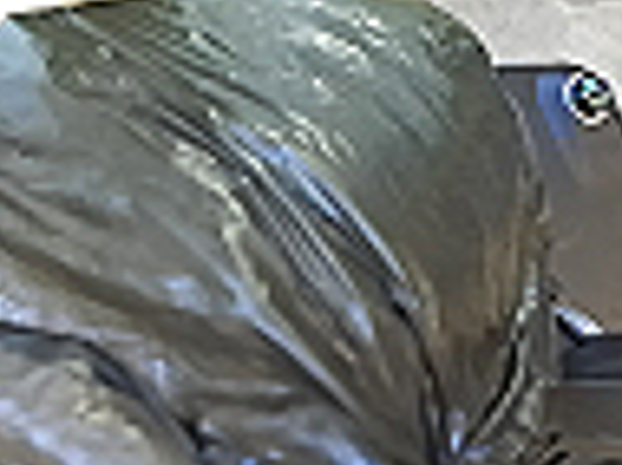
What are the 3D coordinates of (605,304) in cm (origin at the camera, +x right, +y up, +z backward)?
(27.5, -6.7, -57.3)

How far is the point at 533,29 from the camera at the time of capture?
1064 millimetres

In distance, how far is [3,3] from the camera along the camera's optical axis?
30.05 inches

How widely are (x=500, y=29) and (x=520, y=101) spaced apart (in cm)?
47.2

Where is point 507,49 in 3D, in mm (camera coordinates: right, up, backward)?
(334, 314, -1021)

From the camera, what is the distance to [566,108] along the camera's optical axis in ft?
2.091

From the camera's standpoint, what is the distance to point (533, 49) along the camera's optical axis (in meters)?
1.043

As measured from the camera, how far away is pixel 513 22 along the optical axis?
1044mm

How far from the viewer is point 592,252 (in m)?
0.589

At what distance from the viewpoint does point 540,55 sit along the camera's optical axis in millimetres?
1048

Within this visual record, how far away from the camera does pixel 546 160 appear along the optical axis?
24.05 inches
